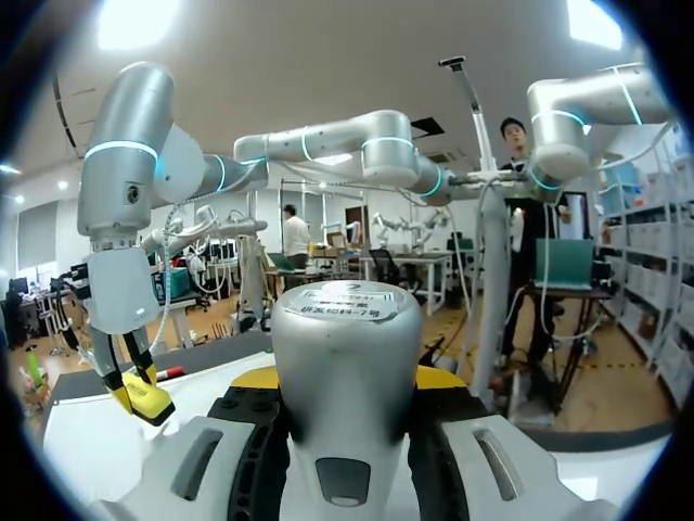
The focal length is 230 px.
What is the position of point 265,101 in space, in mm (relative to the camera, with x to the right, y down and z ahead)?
(-981, -1871, 1928)

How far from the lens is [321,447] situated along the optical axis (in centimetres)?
6.7

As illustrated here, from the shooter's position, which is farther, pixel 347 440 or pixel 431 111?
pixel 431 111

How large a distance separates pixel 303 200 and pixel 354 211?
4.023ft

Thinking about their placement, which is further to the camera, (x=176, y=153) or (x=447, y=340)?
(x=447, y=340)

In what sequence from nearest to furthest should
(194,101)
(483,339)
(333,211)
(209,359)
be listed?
(209,359), (483,339), (194,101), (333,211)

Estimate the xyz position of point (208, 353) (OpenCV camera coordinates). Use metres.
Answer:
(-0.342, 0.201, 0.441)

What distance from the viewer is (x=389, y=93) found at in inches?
77.65

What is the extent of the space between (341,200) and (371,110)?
3076 millimetres

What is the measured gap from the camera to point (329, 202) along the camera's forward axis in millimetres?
5316

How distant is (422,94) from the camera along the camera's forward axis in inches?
75.96

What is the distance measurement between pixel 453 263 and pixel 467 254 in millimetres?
327

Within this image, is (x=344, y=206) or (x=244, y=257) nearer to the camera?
(x=244, y=257)

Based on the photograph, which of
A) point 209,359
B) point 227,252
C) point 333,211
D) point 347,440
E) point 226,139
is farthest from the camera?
point 333,211

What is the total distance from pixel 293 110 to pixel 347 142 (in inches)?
97.25

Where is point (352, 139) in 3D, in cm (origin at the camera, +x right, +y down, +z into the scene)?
(0.0, -30.6, 48.2)

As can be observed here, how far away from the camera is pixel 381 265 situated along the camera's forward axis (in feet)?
7.52

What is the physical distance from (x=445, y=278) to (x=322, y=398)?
135.03 inches

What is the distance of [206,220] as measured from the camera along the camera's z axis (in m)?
1.12

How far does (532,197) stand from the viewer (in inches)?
21.99

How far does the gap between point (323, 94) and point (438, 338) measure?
2845mm

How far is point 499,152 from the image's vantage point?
10.184 ft

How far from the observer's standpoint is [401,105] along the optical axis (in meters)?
2.21
